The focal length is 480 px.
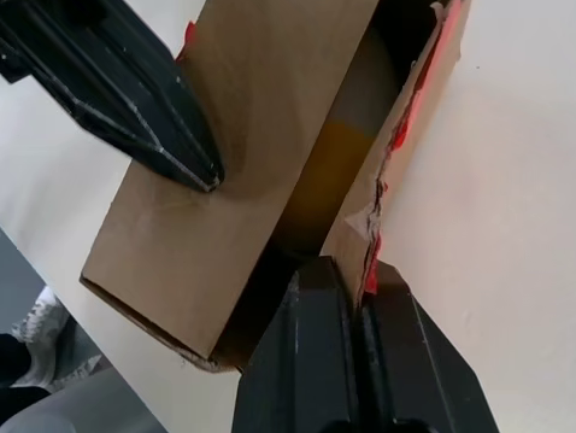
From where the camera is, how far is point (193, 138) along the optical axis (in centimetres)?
12.5

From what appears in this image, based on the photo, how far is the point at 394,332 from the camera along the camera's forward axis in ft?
0.214

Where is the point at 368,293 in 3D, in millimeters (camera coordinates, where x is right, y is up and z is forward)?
(12, -12, 72)

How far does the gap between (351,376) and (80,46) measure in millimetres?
108

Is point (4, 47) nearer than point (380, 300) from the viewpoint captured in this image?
No

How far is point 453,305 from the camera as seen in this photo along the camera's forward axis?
7.65 inches

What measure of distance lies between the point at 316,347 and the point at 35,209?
0.294m

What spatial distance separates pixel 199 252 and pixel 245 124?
1.45 inches

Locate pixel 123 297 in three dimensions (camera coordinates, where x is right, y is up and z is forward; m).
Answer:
(-0.048, -0.024, 0.141)

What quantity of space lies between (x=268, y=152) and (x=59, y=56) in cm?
5.7

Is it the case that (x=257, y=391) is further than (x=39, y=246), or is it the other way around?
(x=39, y=246)

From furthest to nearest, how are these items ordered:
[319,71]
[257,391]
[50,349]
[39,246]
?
1. [50,349]
2. [39,246]
3. [319,71]
4. [257,391]

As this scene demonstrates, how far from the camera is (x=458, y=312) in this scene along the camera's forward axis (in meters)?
0.193

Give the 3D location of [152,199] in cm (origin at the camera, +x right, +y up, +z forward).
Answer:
(-3.9, 0.5, 14.0)

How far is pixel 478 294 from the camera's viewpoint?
19.2 centimetres

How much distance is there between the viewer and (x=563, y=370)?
0.174 meters

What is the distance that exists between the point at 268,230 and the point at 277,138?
0.025m

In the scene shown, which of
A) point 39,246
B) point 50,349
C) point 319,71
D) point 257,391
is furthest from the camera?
point 50,349

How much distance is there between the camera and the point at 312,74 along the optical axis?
0.407ft

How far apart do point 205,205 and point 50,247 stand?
0.202m

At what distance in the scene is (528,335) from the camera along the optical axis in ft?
0.595

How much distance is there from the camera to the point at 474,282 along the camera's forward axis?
0.193 meters

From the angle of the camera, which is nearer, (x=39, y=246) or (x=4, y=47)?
(x=4, y=47)
